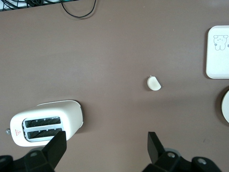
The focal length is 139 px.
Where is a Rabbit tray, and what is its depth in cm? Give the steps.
Pixel: (218, 57)
Edges: (217, 26), (217, 78)
Apparent span = 78 - 26 = 52 px
Physical span ~ 22.3 cm
Depth = focal length * physical span / apparent span = 139 * 22.3 / 52 = 59.6 cm
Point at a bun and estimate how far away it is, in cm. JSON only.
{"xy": [154, 83], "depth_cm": 58.0}
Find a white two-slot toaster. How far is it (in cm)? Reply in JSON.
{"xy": [47, 122], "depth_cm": 53.3}
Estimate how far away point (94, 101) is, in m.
0.63
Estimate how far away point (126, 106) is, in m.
0.62
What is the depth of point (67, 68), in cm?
62.2
